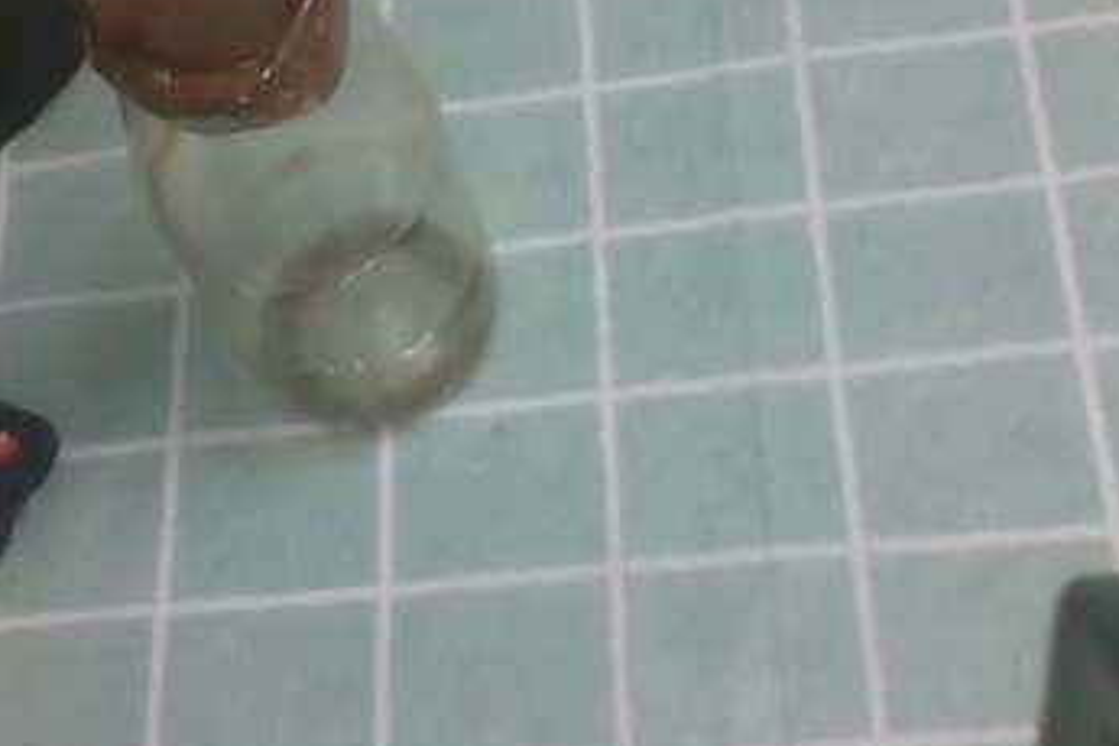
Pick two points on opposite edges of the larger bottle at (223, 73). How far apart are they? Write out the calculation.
Real size ≈ 4.6 cm
Opposite edges: (127, 122), (364, 4)
Size in the image = √((364 − 127)² + (122 − 4)²) = 265 px
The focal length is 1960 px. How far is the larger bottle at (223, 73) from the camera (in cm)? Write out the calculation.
Distance from the camera = focal length × real size ÷ size in the image = 1960 × 4.6 ÷ 265 = 34.0 cm
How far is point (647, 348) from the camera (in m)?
0.423
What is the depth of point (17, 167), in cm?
48.1
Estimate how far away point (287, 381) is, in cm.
41.1
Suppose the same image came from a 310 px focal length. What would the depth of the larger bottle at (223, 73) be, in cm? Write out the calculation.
Distance from the camera = focal length × real size ÷ size in the image = 310 × 4.6 ÷ 265 = 5.4 cm
